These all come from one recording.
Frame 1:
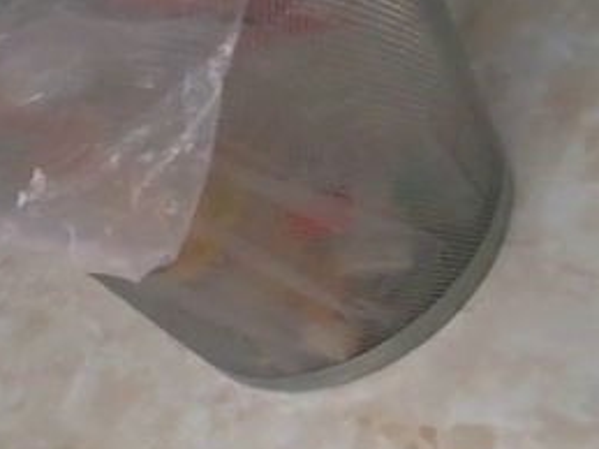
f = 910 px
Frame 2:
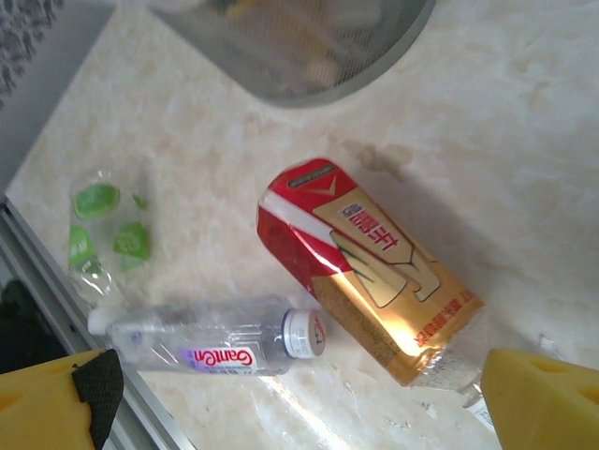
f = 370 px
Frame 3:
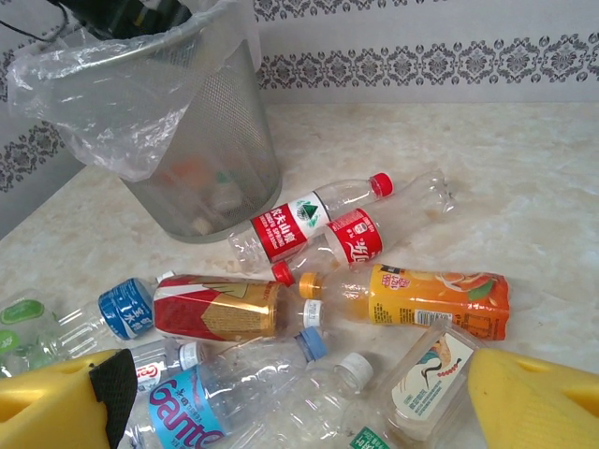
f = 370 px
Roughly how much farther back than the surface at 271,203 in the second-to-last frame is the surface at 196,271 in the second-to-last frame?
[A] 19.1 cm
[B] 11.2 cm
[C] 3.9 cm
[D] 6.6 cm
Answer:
[B] 11.2 cm
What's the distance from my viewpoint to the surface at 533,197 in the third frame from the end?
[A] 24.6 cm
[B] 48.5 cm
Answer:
[B] 48.5 cm
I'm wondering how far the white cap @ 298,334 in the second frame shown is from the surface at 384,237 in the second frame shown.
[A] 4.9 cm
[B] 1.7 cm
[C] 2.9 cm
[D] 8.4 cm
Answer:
[D] 8.4 cm
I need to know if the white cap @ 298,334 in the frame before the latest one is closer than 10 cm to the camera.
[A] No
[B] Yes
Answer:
[A] No
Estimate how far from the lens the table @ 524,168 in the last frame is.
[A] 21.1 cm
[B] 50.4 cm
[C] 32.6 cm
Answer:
[B] 50.4 cm
